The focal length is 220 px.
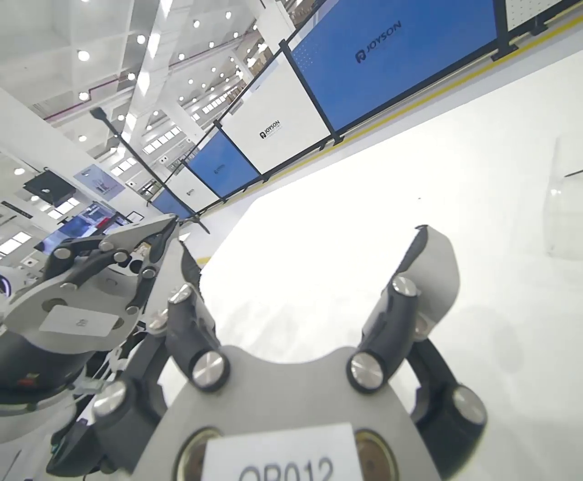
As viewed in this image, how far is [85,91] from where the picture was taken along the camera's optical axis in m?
4.868

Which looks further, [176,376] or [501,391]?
[176,376]

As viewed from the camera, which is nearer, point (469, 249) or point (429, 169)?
point (469, 249)

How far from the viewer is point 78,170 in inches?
150.74

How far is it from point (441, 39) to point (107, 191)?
567.5cm

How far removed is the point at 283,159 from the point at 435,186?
9.387 feet

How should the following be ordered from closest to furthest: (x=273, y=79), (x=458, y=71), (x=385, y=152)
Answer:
(x=385, y=152) < (x=458, y=71) < (x=273, y=79)

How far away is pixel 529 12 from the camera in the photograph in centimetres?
127.0

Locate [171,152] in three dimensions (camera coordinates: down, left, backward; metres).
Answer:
(-2.214, 3.508, -5.782)

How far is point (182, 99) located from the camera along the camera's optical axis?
5.614m

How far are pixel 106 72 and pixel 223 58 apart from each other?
2.929 meters

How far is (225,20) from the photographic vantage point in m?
5.464

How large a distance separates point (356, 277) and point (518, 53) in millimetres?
2128

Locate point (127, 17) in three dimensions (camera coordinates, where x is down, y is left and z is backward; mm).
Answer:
(-4611, 3652, -4374)

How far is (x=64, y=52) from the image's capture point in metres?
4.019

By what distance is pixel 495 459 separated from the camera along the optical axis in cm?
11.1

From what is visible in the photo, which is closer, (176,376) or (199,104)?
(176,376)

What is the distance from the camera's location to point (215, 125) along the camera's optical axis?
2911 millimetres

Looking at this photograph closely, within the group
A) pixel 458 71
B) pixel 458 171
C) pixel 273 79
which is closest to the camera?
pixel 458 171

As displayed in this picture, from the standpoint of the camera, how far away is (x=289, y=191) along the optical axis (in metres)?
0.588

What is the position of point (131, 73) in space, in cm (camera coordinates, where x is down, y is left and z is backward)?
(-410.8, 430.3, -530.9)

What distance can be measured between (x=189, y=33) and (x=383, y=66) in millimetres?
6003

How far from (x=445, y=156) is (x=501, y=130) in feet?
0.203
